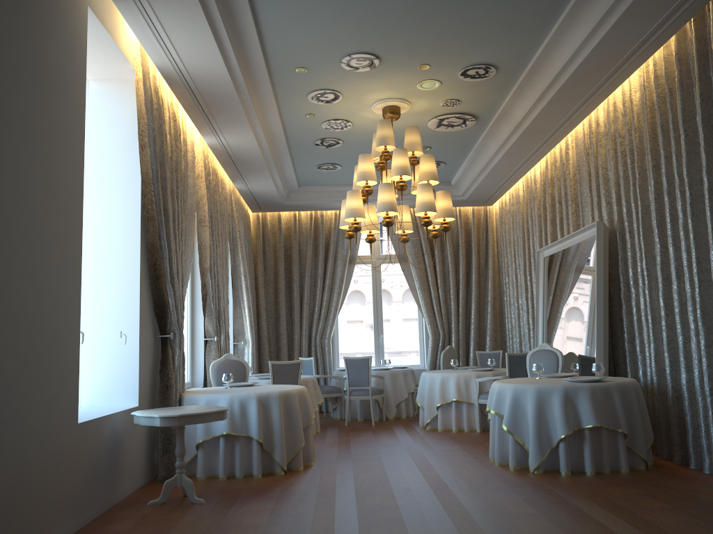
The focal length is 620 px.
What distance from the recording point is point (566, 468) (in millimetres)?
5774

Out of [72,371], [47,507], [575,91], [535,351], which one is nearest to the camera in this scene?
[47,507]

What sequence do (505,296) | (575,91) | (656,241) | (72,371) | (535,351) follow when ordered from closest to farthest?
(72,371)
(656,241)
(575,91)
(535,351)
(505,296)

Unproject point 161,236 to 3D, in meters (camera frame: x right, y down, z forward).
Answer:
(-1.99, -0.31, 6.30)

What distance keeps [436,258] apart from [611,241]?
531 centimetres

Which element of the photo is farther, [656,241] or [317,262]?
[317,262]

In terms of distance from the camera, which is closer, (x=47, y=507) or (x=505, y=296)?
(x=47, y=507)

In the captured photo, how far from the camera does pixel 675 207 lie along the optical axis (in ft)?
20.1

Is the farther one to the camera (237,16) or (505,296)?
(505,296)

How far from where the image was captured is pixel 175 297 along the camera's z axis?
6524mm

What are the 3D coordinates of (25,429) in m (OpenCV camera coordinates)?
(-2.03, 1.00, 3.79)

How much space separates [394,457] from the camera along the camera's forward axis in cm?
701

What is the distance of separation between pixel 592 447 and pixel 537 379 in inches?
43.7

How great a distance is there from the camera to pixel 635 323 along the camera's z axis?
22.7 ft

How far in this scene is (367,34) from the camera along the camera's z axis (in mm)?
6102

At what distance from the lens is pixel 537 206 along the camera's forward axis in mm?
10187

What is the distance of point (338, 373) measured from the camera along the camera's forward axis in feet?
36.1

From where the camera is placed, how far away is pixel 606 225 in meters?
7.57

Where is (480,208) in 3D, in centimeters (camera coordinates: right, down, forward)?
(261, -122, 1299)

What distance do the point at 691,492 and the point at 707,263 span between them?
2.03m

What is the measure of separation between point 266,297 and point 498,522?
29.1 feet

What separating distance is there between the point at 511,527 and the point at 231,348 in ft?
25.3

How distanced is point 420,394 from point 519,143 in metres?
4.02
